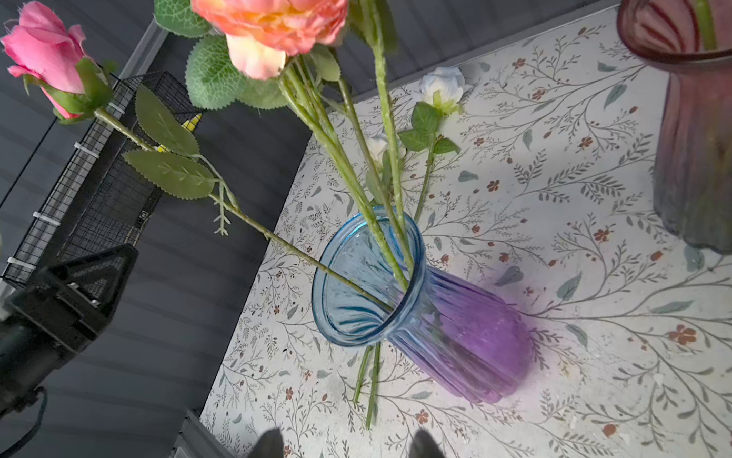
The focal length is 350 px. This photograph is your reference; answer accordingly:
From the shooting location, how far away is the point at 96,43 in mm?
622

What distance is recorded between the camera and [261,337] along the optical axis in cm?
66.7

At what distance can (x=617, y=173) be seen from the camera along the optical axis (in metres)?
0.39

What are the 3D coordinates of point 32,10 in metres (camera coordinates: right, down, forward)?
(-0.215, -0.132, 0.222)

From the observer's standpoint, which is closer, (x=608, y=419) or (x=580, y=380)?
(x=608, y=419)

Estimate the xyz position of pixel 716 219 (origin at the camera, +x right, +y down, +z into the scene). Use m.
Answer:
(0.253, -0.006, 0.273)

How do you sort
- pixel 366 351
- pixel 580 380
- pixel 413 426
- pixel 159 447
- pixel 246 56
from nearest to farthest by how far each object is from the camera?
pixel 246 56, pixel 580 380, pixel 413 426, pixel 366 351, pixel 159 447

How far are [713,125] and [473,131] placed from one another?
13.35 inches

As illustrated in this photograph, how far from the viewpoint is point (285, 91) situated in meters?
0.19

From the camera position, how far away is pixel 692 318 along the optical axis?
302 mm

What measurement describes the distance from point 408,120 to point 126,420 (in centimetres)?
75.8

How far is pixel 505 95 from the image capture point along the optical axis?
0.54m

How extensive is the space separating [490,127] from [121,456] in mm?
855

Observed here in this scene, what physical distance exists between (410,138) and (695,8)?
37.9 centimetres

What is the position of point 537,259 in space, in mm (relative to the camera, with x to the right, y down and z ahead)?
(188, 33, 403)

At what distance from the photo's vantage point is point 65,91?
228mm

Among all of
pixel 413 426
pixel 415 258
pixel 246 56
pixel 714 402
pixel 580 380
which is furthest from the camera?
pixel 413 426

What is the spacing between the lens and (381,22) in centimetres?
16.2

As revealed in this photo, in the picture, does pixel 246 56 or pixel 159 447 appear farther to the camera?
pixel 159 447

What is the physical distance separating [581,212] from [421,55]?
1.479ft

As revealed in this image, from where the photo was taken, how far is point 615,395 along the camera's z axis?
0.31 metres

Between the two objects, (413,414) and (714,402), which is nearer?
(714,402)

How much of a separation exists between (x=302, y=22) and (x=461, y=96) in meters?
0.46
